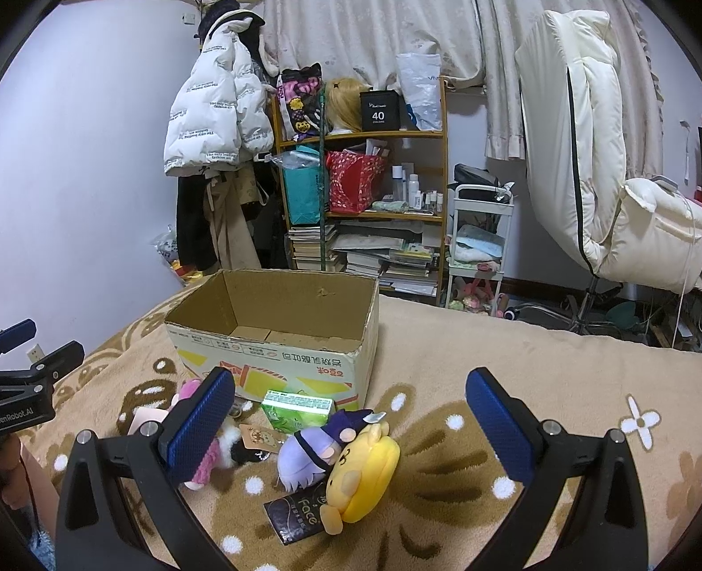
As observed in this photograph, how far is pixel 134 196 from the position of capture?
935 mm

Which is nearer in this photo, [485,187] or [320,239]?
[485,187]

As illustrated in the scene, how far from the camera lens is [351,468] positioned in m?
0.178

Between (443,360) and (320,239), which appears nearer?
(443,360)

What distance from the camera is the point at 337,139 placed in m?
0.990

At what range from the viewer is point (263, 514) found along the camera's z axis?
0.186 meters

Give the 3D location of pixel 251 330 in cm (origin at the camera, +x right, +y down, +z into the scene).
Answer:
(-16.5, 7.4, 43.1)

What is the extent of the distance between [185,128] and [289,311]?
85.0cm

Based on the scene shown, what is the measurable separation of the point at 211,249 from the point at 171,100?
0.866 metres

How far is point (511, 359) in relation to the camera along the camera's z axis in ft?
1.128

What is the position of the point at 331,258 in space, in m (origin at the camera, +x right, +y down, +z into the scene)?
(-0.083, -0.116, 1.184)

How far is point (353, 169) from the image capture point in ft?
3.255

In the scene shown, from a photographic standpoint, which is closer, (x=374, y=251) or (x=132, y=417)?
(x=132, y=417)

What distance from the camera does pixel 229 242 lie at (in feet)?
3.903

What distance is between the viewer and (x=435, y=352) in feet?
1.229

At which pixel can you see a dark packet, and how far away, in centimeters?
(294, 516), 17.3 centimeters

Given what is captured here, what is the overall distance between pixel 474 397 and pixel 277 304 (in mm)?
345

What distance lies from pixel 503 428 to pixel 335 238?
1167mm
